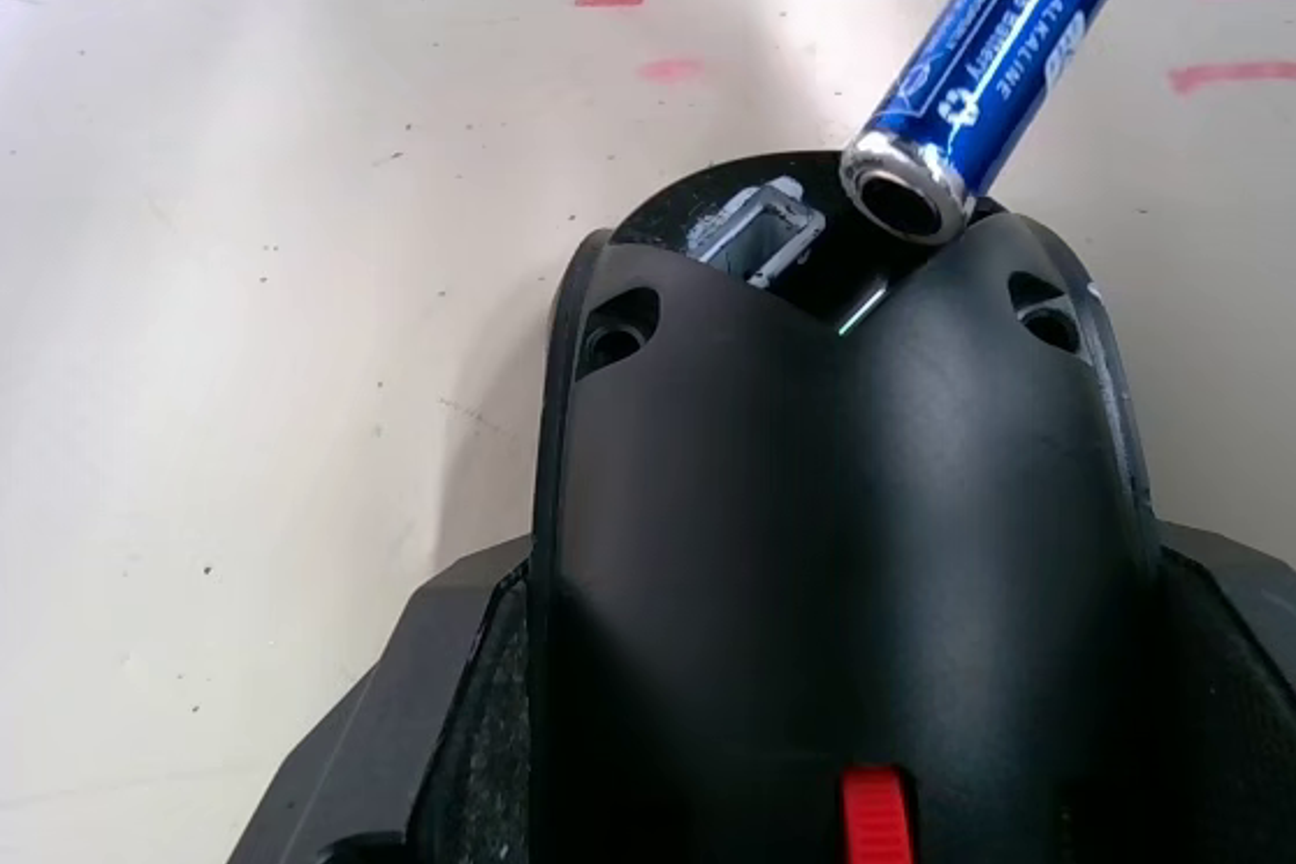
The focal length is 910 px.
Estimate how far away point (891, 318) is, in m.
0.09
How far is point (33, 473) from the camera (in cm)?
11.1
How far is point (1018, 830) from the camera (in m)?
0.07
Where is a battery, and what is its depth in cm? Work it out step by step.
Pixel: (944, 126)
Edges: (934, 23), (1044, 92)
Size in pixels = √((1044 − 934)² + (92 − 23)²) = 130 px
Real size ≈ 1.3 cm
Distance from the camera = focal length × real size ÷ size in pixels = 910 × 1.3 ÷ 130 = 9.1 cm
